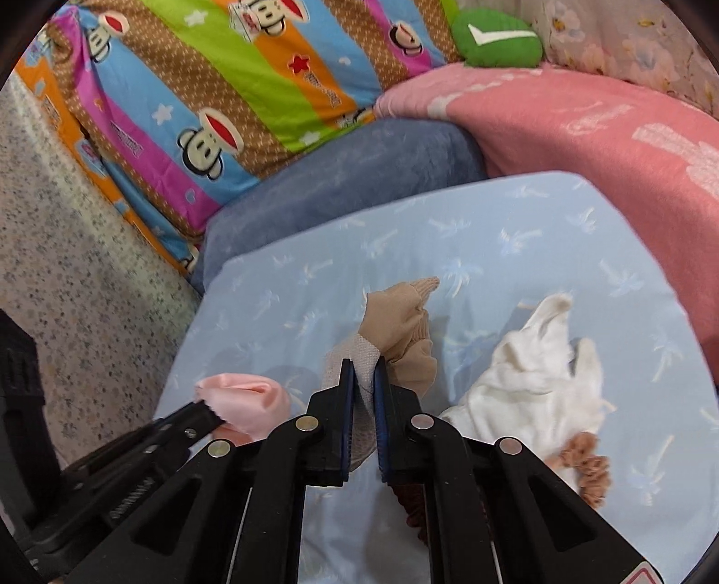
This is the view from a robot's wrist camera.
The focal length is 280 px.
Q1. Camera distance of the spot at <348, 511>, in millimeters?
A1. 162 millimeters.

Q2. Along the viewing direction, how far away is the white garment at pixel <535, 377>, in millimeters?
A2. 133 millimeters.

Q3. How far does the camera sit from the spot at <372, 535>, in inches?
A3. 6 inches.

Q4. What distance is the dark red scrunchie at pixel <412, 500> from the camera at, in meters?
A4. 0.14 meters.

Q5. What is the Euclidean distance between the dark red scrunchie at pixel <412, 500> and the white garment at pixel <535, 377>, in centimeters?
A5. 11 centimeters.

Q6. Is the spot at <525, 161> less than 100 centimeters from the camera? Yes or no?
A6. Yes.

